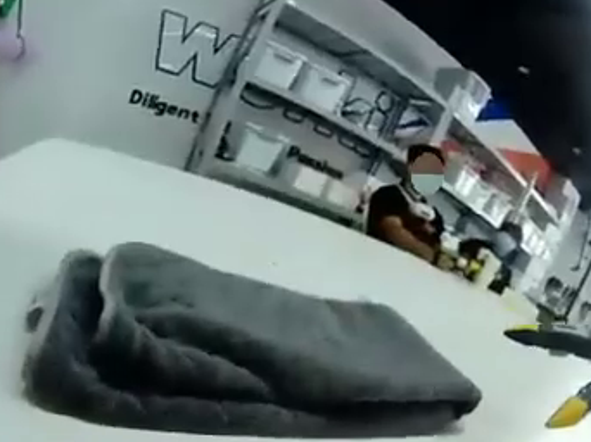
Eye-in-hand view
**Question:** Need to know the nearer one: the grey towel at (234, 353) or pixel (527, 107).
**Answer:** The grey towel at (234, 353) is the nearer one.

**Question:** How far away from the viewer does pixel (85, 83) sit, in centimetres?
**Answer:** 213.0 centimetres.

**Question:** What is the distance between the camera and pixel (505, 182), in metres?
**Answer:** Roughly 3.955 metres.

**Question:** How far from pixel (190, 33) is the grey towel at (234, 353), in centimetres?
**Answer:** Around 268.8 centimetres, point to point.

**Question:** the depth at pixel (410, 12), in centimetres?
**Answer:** That's 289.2 centimetres.

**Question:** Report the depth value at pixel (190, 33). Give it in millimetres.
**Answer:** Pixel (190, 33) sits about 2353 millimetres away.

